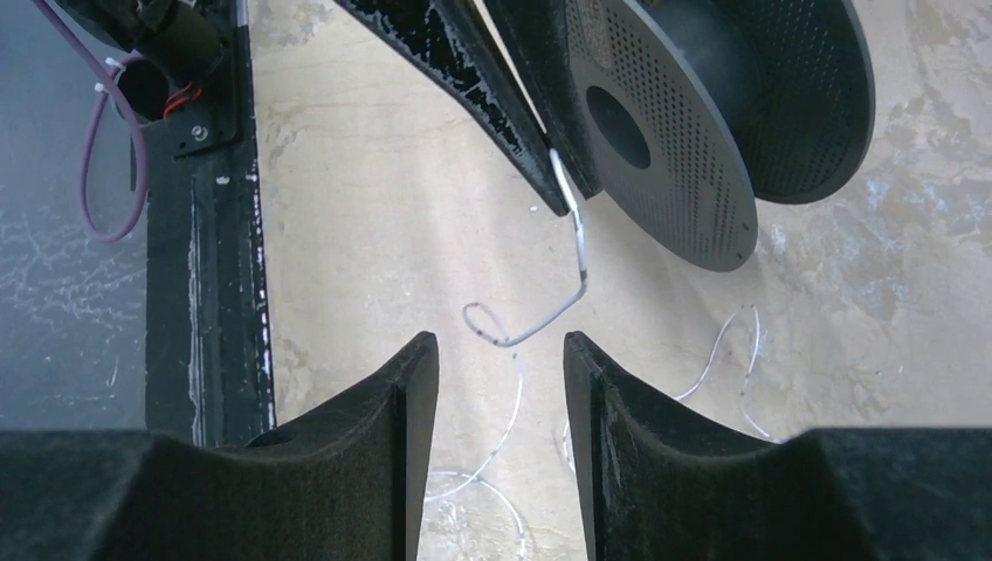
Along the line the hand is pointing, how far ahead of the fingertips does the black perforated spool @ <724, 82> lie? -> about 15.3 centimeters
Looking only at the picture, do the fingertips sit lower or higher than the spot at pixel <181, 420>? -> higher
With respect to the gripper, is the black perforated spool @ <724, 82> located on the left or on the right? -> right
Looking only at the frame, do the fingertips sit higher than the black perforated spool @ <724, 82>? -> no
